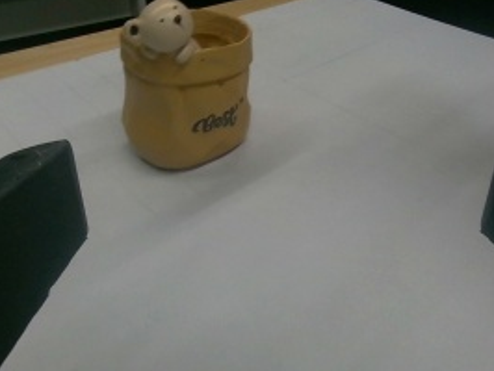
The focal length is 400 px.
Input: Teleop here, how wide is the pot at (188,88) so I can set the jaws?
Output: The estimated width of the pot at (188,88) is 7.2 centimetres.
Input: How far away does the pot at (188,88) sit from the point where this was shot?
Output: The distance from the camera to the pot at (188,88) is 22.4 centimetres.
